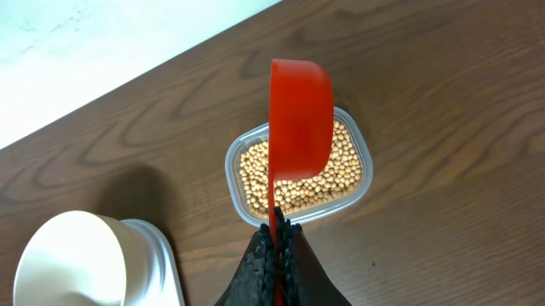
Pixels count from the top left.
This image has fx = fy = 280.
<question>Can you see whether the spot at pixel (205, 263) or the spot at pixel (124, 161) is farther from the camera?</question>
<answer>spot at pixel (124, 161)</answer>
<question>Which is more close to camera, the red scoop at (300, 115) or the spot at pixel (482, 186)?</question>
<answer>red scoop at (300, 115)</answer>
<question>Of the spot at pixel (467, 257) and the spot at pixel (192, 247), which is a longer way from the camera?</question>
<answer>spot at pixel (192, 247)</answer>
<question>At what distance from the camera does the spot at pixel (172, 291) appear, in inches? Leave out the unit.</question>
<answer>15</answer>
